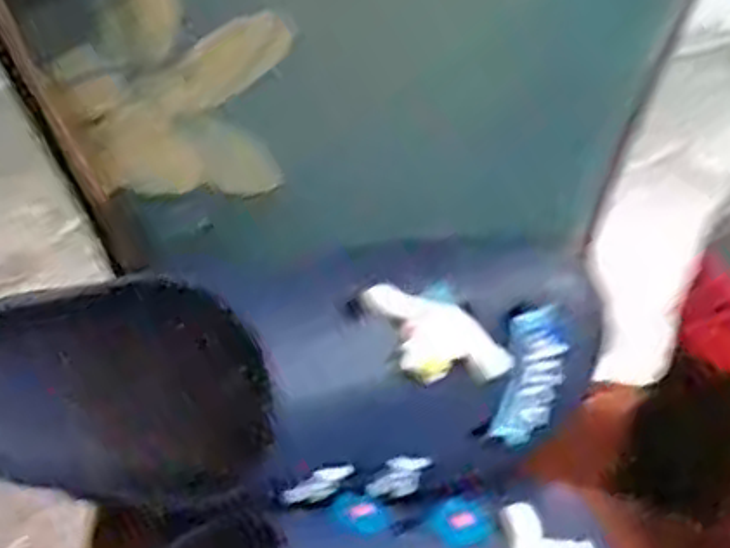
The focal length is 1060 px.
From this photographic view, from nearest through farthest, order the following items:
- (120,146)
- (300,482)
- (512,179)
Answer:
(300,482)
(120,146)
(512,179)

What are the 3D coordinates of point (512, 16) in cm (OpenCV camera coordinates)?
(7.2, -12.6, 55.0)

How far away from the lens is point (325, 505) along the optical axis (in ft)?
1.486

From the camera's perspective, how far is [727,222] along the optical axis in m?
0.473

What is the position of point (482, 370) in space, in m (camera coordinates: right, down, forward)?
(0.050, 0.041, 0.455)

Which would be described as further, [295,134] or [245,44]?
[295,134]

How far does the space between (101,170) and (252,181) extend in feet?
0.246

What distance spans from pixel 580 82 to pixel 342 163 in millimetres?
136

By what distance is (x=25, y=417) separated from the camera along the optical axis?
456mm

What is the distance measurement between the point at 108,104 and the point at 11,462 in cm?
16.6

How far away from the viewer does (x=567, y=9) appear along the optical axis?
560 mm

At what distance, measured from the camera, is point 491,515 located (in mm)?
469

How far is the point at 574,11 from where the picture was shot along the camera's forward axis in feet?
1.845

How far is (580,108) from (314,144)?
0.154 m

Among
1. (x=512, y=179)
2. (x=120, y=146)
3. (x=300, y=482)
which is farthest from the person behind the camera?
(x=512, y=179)

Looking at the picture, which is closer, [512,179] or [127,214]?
[127,214]

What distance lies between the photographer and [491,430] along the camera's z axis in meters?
0.470

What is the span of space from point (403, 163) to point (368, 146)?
25 mm

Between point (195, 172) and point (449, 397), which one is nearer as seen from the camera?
point (449, 397)

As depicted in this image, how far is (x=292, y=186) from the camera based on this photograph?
0.547 m

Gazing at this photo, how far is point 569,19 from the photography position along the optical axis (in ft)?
1.850

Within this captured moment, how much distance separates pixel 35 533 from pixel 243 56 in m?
0.857

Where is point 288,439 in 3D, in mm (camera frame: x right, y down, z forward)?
(-33, 71, 449)
